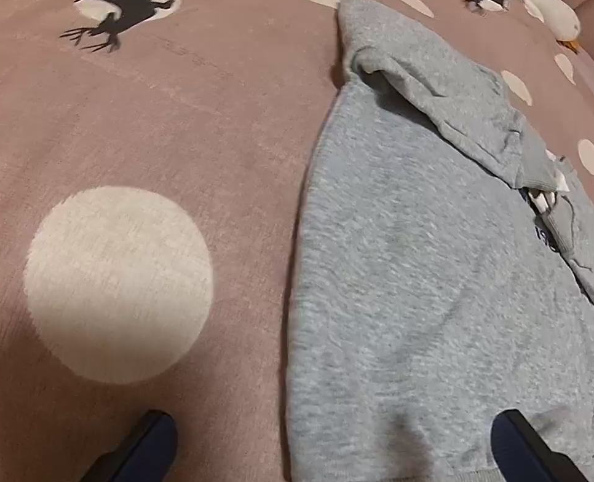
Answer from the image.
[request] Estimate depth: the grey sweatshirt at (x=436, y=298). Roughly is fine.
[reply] Approximately 17 centimetres
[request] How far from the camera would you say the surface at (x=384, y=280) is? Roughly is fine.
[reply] Approximately 16 centimetres
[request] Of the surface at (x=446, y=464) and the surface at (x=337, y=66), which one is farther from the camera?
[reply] The surface at (x=337, y=66)
